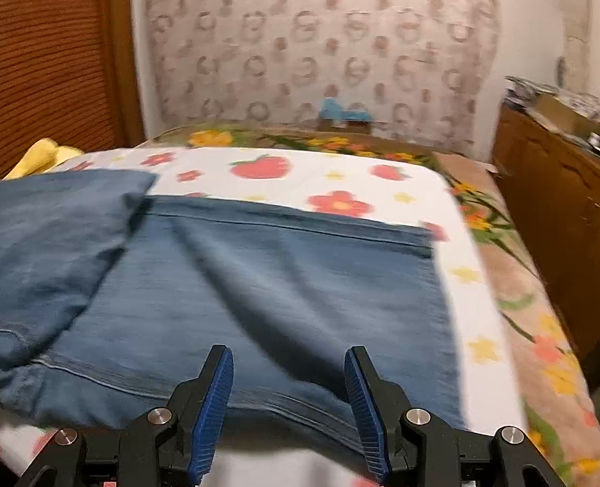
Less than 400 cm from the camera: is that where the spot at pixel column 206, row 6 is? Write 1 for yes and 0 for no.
1

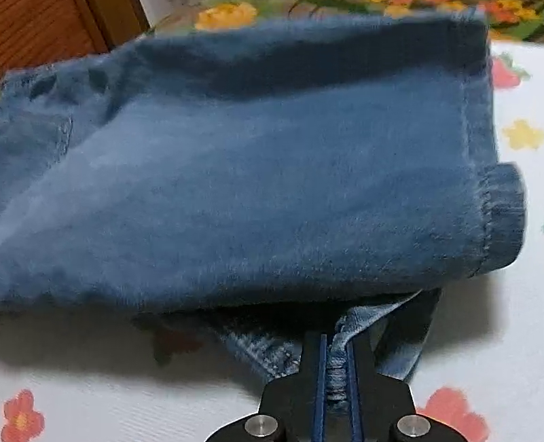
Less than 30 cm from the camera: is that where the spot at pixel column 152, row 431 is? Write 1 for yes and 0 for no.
1

